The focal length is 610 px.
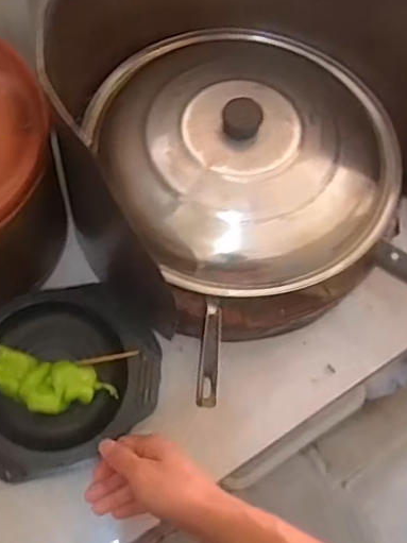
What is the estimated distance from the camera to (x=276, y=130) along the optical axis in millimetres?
663

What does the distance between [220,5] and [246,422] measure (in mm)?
516

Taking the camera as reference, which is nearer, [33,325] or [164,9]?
[33,325]

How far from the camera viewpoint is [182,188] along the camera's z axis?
25.72 inches

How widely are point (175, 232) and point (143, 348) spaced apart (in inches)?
5.09

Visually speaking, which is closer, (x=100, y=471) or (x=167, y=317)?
(x=100, y=471)

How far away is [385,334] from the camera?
2.475 feet

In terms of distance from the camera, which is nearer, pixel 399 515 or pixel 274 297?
pixel 274 297

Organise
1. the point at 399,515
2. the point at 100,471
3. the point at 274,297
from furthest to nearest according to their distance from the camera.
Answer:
the point at 399,515 → the point at 274,297 → the point at 100,471

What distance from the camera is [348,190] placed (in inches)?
26.46

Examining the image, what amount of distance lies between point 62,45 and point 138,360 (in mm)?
459

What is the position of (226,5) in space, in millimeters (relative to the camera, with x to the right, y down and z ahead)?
(27, -337, 782)

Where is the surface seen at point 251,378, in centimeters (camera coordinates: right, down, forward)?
(5.0, 11.9, 69.2)

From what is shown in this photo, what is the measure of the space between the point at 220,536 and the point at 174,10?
63.2cm

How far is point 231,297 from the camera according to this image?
63.5cm

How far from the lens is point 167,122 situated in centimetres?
65.9

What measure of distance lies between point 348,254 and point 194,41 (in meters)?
0.311

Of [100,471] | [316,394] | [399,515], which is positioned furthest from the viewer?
[399,515]

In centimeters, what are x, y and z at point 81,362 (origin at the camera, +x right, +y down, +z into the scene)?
(-12.9, 9.5, 62.6)

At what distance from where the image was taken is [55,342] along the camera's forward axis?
658 mm

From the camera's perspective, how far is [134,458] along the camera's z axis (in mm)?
551

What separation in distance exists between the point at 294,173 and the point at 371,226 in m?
0.103

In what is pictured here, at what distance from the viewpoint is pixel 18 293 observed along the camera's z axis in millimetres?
650
